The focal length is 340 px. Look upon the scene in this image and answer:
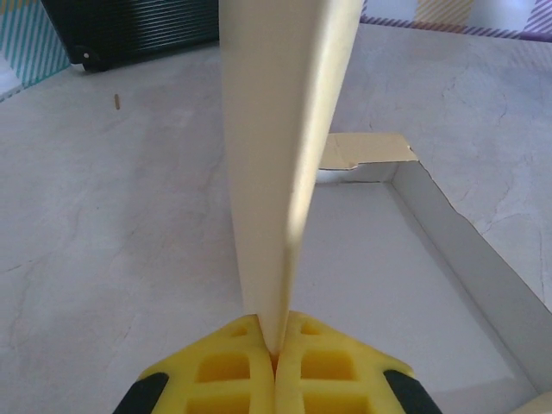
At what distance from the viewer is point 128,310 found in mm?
226

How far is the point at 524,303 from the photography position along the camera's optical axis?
193mm

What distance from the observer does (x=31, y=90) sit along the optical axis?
18.09 inches

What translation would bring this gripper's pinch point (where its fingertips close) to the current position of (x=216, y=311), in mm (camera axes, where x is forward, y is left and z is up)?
(130, 37, -33)

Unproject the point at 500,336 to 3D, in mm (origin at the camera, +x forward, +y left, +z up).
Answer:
(202, -138, -78)

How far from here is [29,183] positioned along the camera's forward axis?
1.059 feet

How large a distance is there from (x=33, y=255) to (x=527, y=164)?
1.416 feet

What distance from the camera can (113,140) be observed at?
0.367 meters

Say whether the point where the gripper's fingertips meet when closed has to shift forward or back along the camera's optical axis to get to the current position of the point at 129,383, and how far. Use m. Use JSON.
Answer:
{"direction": "forward", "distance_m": 0.101}

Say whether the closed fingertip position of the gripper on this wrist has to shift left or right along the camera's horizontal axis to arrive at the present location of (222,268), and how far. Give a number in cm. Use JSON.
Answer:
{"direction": "left", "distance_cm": 3.6}

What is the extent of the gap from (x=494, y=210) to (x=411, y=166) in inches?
3.11

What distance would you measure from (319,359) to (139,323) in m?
0.182

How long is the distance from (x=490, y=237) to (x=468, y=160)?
9.3 cm

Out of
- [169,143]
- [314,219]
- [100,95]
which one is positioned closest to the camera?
[314,219]

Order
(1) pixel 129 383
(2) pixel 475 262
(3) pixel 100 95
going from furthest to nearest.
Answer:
(3) pixel 100 95 > (2) pixel 475 262 > (1) pixel 129 383

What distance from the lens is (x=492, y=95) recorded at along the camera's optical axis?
39.6cm

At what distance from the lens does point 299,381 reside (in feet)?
0.198

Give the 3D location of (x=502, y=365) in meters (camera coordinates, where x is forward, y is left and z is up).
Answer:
(0.191, -0.132, -0.090)

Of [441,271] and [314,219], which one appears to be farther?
[314,219]

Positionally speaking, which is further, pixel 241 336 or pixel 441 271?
pixel 441 271

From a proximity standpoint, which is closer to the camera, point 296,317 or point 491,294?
point 296,317

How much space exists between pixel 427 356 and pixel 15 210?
0.345m

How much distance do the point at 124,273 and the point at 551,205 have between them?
0.340 meters

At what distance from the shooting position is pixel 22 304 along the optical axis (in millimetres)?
233

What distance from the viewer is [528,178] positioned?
0.296 metres

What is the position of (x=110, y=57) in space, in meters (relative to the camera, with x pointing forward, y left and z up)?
(0.473, 0.226, 0.213)

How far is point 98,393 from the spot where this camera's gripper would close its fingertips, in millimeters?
156
